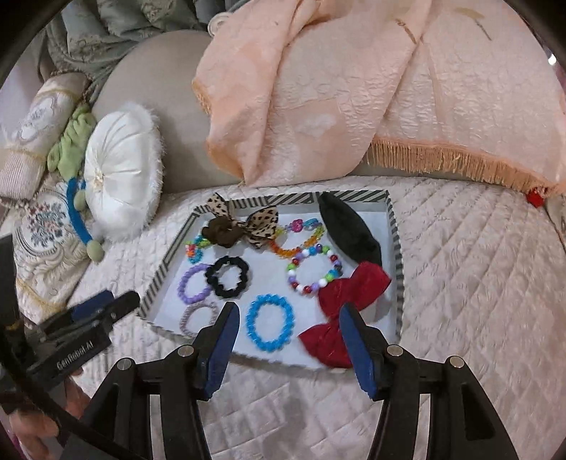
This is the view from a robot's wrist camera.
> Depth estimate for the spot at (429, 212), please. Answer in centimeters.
26.8 centimetres.
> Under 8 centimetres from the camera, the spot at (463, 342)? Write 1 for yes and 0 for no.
0
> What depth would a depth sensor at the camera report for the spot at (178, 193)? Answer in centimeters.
59.3 centimetres.
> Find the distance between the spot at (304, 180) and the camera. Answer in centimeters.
39.2 centimetres.
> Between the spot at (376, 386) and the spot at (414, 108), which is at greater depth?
The spot at (414, 108).
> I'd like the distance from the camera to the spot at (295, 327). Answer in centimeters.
21.6 centimetres.
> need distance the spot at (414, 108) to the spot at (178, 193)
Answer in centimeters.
60.6 centimetres.
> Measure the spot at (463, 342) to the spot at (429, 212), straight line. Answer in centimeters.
18.7 centimetres.
